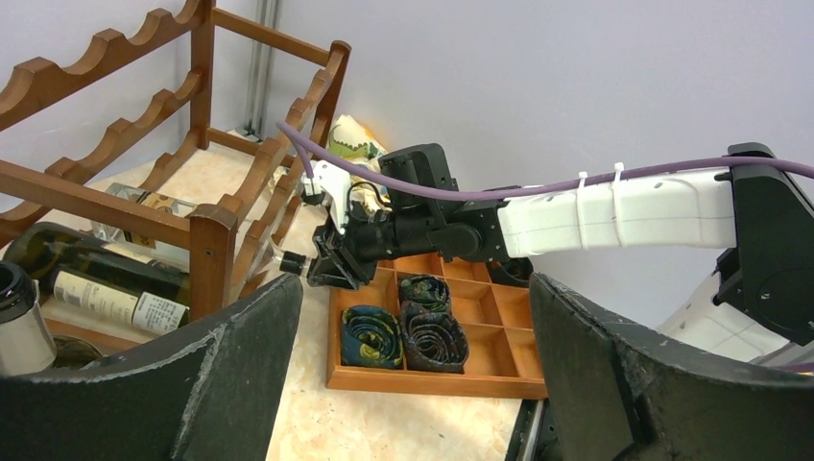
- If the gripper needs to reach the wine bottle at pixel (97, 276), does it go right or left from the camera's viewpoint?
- Left
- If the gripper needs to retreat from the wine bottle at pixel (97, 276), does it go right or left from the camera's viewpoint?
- Right
